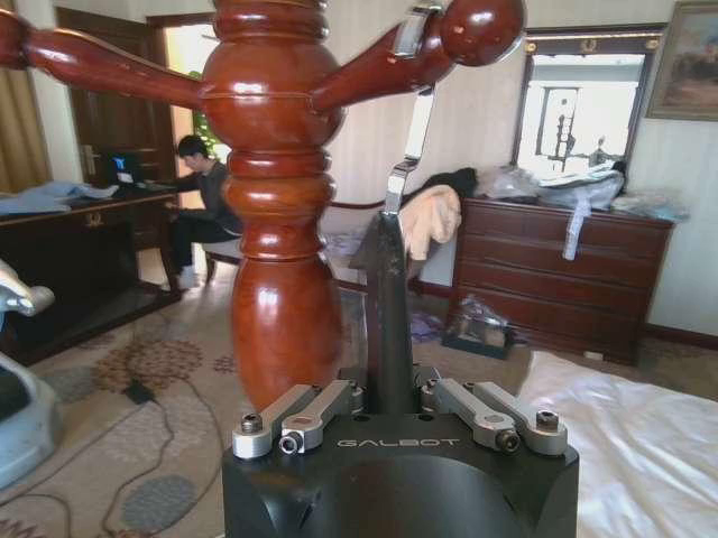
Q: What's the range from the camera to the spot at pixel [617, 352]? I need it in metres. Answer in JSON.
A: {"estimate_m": 2.69}
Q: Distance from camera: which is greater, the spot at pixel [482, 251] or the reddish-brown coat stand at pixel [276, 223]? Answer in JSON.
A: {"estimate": "spot at pixel [482, 251]"}
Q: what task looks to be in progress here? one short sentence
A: The gripper seems to be hanging something on, or taking it off, the wooden stand, though the exact step isn't clear.
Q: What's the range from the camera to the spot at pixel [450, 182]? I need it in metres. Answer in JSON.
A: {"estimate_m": 2.78}
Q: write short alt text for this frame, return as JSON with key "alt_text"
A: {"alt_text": "Robot gripper in front of a polished wooden stand in a bedroom, with a person seated at a desk behind"}
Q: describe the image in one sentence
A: A black gripper faces a glossy reddish-brown wooden stand in a carpeted room, with a person sitting at a desk, a cluttered dresser with a mirror above it, and white bedding in the background.
